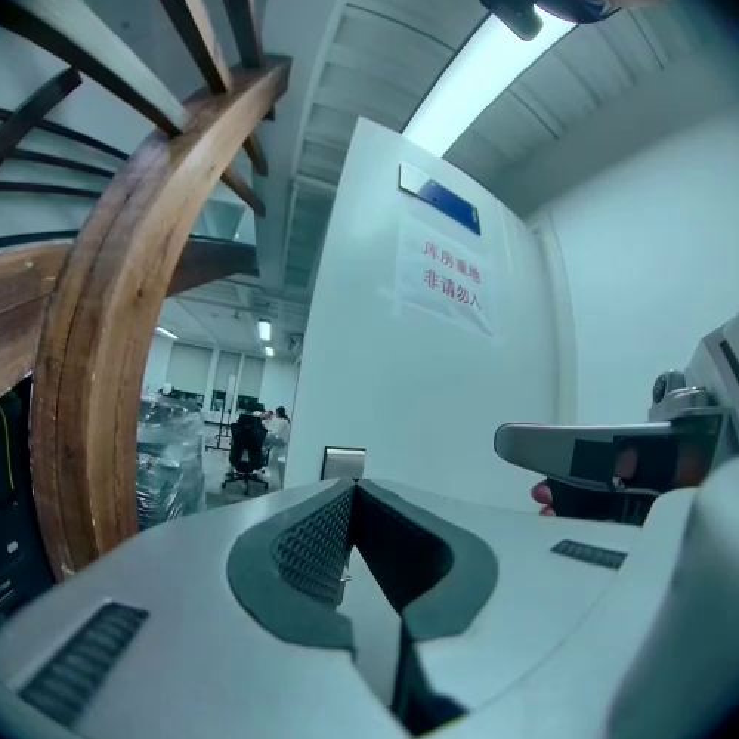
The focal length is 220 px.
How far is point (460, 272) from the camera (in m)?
0.47
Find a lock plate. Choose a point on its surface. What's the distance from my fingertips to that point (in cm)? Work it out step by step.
Where the fingertips would meet: at (366, 475), depth: about 11.0 cm
Lock plate: at (342, 464), depth: about 33.3 cm
Forward = object depth - fingertip depth = 33.3 - 11.0 = 22.3 cm
Right of the fingertips: about -2.1 cm
Down from the fingertips: about 9.1 cm
Total distance = sqrt(forward^2 + right^2 + down^2) = sqrt(22.3^2 + (-2.1)^2 + 9.1^2) = 24.2 cm
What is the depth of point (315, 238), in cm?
171.3
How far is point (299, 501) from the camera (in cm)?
8.0
